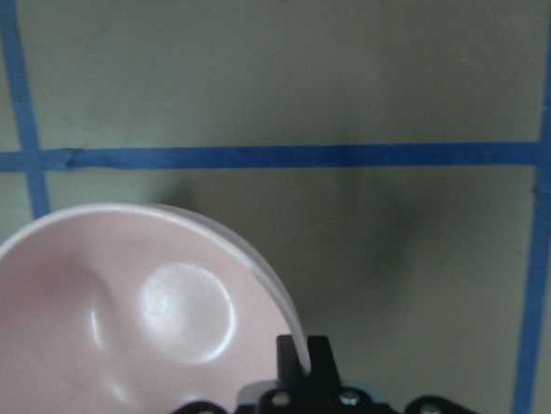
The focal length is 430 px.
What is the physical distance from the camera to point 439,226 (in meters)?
0.196

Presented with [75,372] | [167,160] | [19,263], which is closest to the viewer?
[19,263]

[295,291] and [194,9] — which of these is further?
[295,291]

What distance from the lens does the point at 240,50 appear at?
0.603 ft

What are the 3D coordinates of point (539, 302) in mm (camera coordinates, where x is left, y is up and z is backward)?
(-123, -45, -201)

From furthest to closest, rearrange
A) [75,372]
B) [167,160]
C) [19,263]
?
[167,160], [75,372], [19,263]

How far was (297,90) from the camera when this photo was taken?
0.611 ft

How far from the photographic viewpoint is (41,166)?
20.1 cm

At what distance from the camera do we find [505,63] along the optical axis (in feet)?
0.586

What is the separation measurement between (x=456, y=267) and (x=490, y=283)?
18 millimetres

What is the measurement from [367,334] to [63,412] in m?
0.135

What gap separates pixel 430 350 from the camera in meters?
0.210

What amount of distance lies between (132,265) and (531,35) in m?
0.188

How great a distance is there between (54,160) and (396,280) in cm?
17.0

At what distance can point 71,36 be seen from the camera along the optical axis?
0.187m

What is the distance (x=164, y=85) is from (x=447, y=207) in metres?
0.137

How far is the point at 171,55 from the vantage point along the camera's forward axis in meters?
0.186

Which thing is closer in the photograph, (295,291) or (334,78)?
(334,78)

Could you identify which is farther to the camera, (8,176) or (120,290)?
(8,176)

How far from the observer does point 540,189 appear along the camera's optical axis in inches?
7.46

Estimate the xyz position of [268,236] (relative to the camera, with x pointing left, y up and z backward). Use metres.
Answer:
(0.003, -0.014, -0.202)

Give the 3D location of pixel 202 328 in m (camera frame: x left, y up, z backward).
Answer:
(0.032, -0.053, -0.188)

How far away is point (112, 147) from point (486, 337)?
19.7 cm
